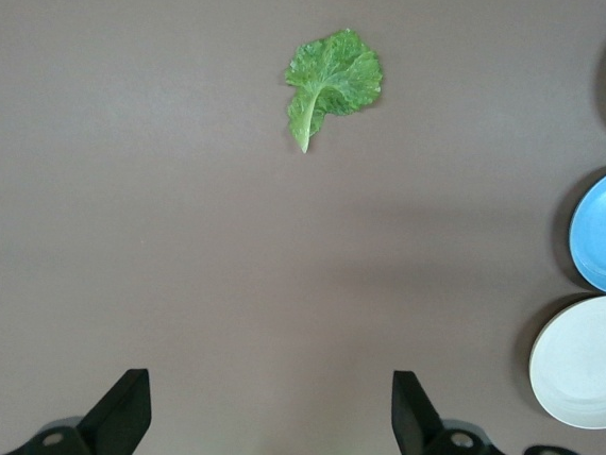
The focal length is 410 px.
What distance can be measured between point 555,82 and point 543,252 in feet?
0.811

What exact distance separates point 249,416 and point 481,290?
17.04 inches

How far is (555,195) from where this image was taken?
615mm

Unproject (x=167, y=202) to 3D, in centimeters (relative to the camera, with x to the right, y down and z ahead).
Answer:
(-20.6, -3.8, 62.3)

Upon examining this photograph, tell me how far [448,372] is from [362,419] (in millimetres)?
164

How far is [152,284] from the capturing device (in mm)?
646

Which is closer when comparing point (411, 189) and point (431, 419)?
point (431, 419)

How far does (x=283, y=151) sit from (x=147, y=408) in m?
0.491

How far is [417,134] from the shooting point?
1.973 ft

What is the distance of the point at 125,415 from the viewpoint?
0.129 m

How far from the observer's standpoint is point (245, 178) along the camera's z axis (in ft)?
2.019

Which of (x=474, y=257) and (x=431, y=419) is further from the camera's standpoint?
(x=474, y=257)

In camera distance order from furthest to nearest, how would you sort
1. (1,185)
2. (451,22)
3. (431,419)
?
1. (1,185)
2. (451,22)
3. (431,419)

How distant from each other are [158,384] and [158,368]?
30 millimetres

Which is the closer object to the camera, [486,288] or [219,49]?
[219,49]

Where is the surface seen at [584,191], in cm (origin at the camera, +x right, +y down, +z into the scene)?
(41.7, -5.3, 61.4)

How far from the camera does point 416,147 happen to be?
604 millimetres

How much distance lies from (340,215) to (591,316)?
16.56 inches

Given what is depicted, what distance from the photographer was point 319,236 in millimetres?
630

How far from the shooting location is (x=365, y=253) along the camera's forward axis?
634mm

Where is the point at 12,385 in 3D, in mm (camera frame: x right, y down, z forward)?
(-496, 269, 682)

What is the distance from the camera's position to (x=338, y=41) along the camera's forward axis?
0.571 metres

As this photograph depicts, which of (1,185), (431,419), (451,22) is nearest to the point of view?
(431,419)
